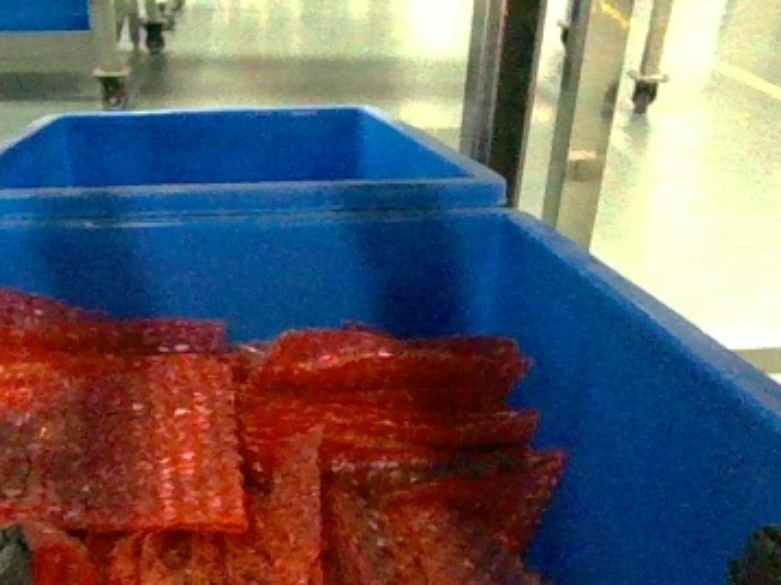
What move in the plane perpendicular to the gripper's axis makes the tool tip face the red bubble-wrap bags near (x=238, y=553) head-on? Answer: Left: 0.035 m / down: 0.169 m.
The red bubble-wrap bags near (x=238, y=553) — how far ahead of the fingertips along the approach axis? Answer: Around 0.181 m.
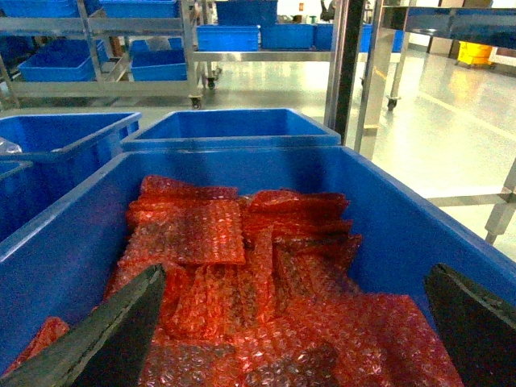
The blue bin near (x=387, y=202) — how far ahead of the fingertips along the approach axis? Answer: Around 0.232 m.
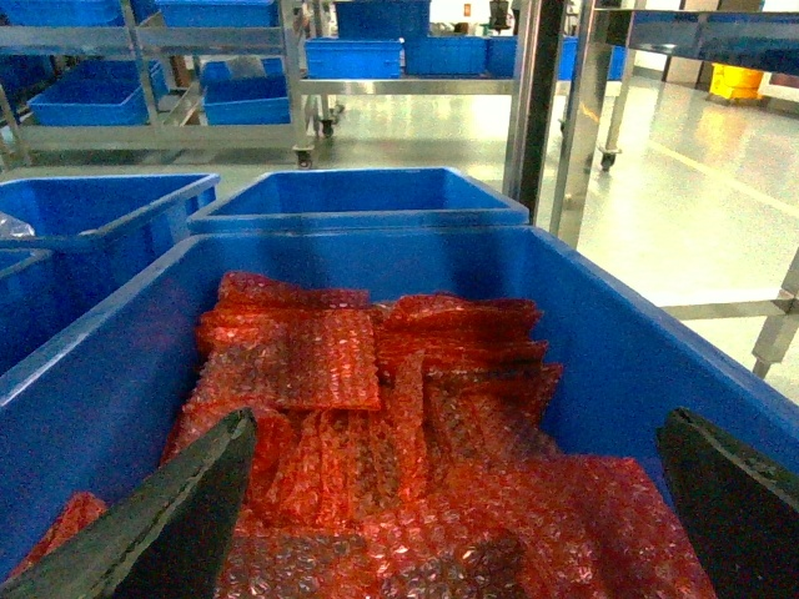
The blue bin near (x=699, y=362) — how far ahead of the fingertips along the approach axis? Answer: Around 0.126 m.
